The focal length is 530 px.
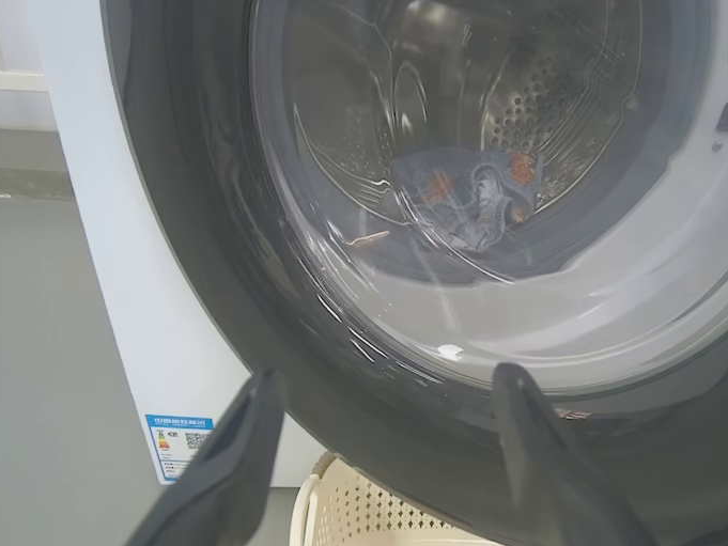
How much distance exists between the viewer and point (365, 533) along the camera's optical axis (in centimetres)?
52.7

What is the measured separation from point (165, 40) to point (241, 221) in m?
0.12

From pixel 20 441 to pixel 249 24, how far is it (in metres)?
0.54

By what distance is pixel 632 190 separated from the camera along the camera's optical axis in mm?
398

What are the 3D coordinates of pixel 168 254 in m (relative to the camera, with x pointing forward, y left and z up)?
(0.407, 0.147, 0.013)

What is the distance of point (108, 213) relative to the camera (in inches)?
15.41

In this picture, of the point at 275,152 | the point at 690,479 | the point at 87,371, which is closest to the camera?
the point at 690,479

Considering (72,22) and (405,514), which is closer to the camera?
(72,22)

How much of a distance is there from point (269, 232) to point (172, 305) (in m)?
0.12

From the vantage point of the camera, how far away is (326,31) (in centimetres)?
35.0

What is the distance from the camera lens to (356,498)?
1.670 feet

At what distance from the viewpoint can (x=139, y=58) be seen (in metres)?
0.32

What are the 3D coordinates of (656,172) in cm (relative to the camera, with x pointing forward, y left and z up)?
(38.9, -22.7, 7.8)

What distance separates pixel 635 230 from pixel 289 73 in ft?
0.96

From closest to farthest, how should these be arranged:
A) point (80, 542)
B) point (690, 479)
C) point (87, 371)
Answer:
1. point (690, 479)
2. point (80, 542)
3. point (87, 371)

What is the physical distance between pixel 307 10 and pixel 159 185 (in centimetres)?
14.9

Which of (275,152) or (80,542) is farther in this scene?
(80,542)

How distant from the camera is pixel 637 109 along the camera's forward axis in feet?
1.21

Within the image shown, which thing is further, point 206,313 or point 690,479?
point 206,313

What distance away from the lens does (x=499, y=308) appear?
1.476 feet

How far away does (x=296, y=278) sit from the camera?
0.39m

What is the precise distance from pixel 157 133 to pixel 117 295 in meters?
0.15

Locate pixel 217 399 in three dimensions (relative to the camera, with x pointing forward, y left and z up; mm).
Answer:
(486, 132, -116)
